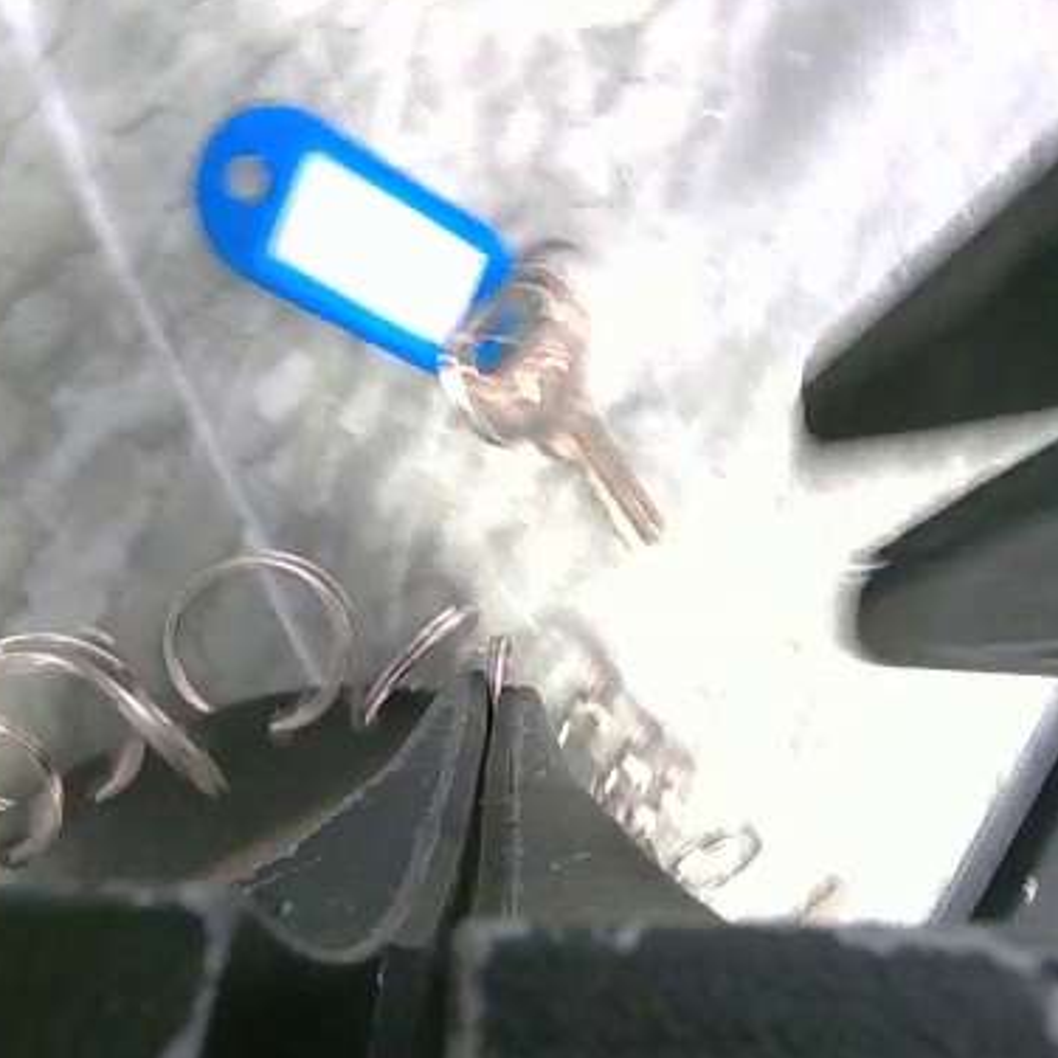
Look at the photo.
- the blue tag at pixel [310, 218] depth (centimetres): 14.0
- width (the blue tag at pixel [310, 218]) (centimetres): 2.2
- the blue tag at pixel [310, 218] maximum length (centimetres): 4.0
